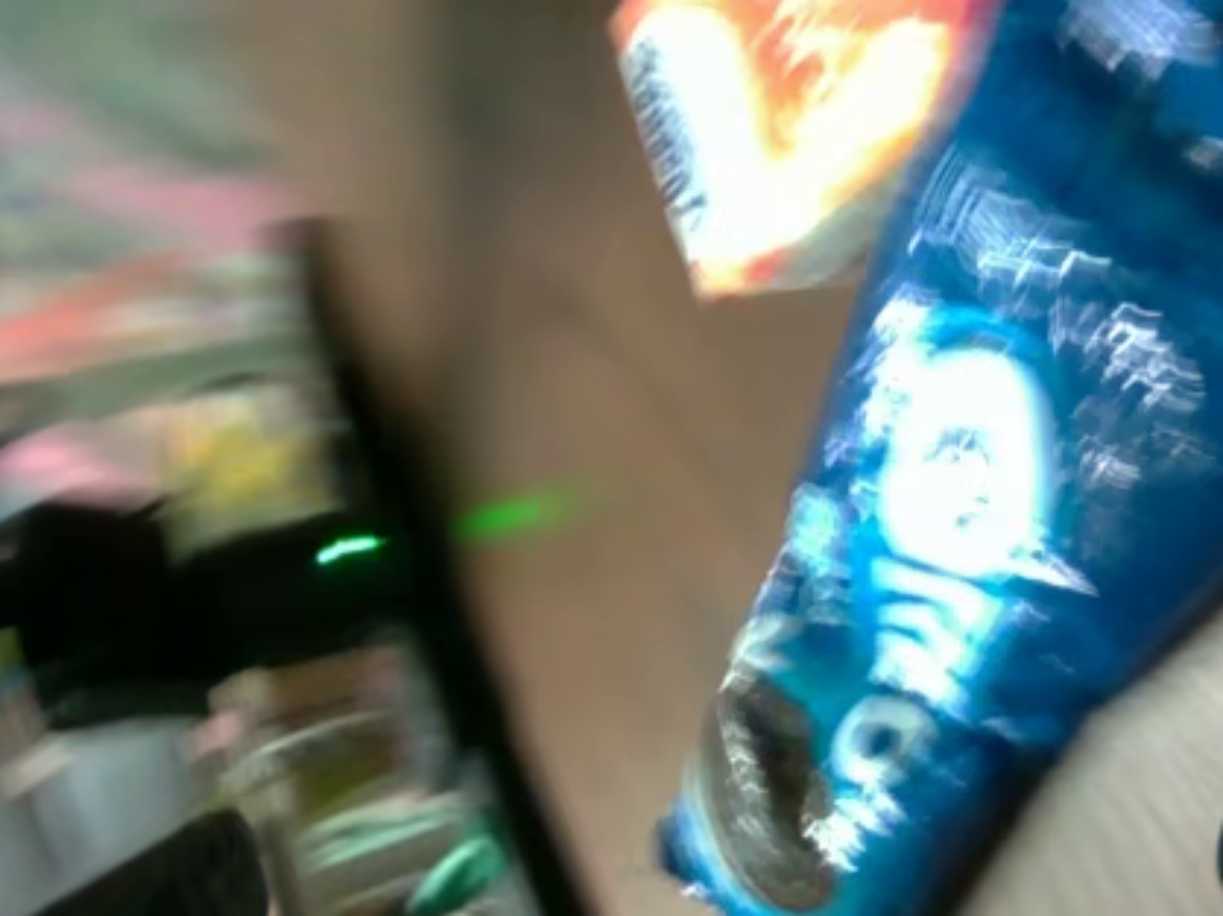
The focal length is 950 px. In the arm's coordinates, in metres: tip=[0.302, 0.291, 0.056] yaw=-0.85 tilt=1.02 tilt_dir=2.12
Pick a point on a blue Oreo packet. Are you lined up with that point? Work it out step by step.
Blue Oreo packet: pixel (1198, 314)
Spot straight below the gripper: (1102, 718)
Offset right in the image: about 0.015 m
Offset up in the image: about 0.053 m
Image right, in the arm's axes = (cos(yaw), sin(yaw)) = (cos(-0.85), sin(-0.85)) = (0.660, -0.751)
Image up, in the arm's axes = (-sin(yaw), cos(yaw)) = (0.751, 0.660)
Move = offset right * image right + offset up * image up = 0.015 * (0.660, -0.751) + 0.053 * (0.751, 0.660) = (0.050, 0.024) m
Goal = tip + move = (0.302, 0.291) + (0.050, 0.024) = (0.352, 0.315) m
Length of the move = sqrt(0.050^2 + 0.024^2) = 0.055 m
Lined up (within 0.02 m)? 0.055 >= 0.02, so no
